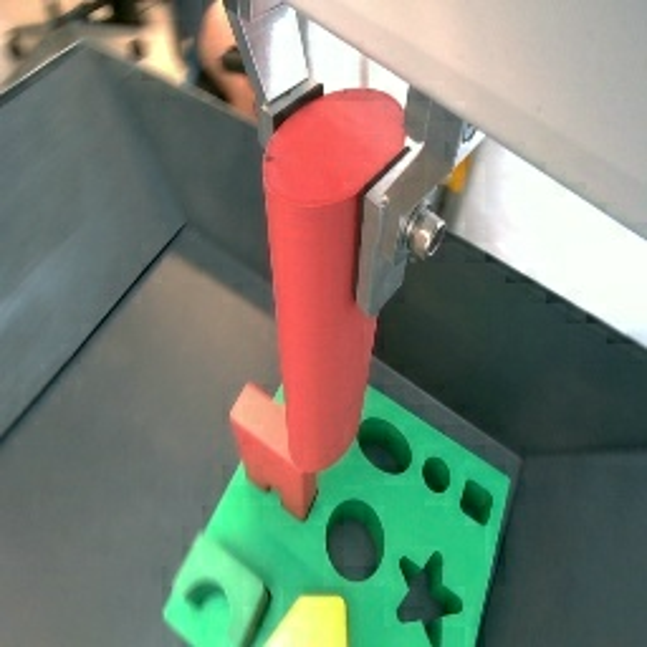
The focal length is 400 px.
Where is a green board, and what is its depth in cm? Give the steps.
Location: (430, 514)
Edges: (213, 518), (504, 518)
Size in pixels = 504 - 213 = 291 px
Physical size ≈ 26.5 cm
Distance = focal length × physical size / size in pixels = 400 × 26.5 / 291 = 36.4 cm
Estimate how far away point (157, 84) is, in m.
0.472
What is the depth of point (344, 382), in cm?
17.1
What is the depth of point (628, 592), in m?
0.305
